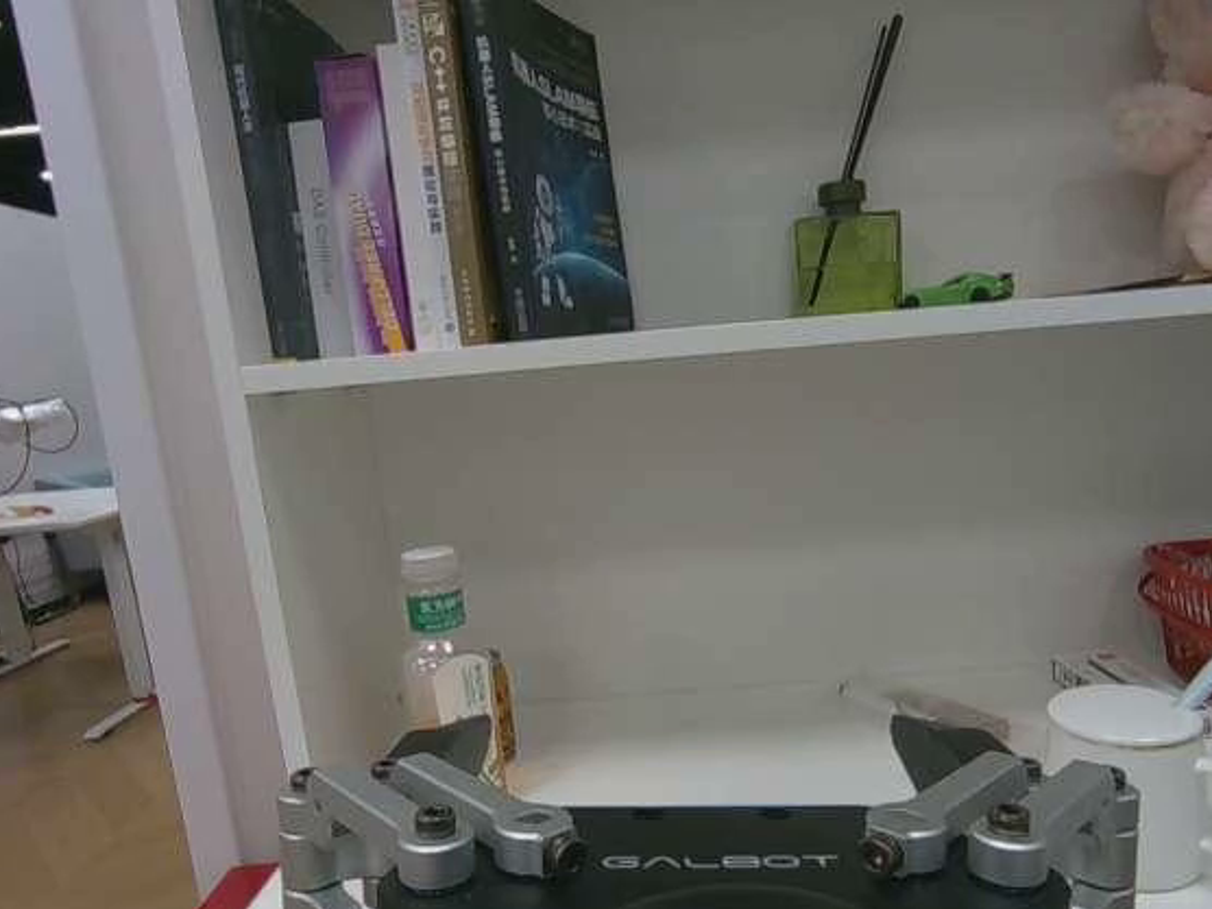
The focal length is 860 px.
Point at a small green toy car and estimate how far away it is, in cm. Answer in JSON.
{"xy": [966, 288], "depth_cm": 59.1}
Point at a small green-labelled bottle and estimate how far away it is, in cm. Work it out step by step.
Position in the image: (846, 249)
Edges: (796, 248), (901, 245)
Apparent size = sqrt((901 - 796)^2 + (248 - 245)^2) = 105 px
True size: about 8.8 cm
Distance = focal length * true size / apparent size = 860 * 8.8 / 105 = 72.1 cm
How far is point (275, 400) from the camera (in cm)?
61.2
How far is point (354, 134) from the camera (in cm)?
59.5
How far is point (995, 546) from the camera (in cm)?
82.5
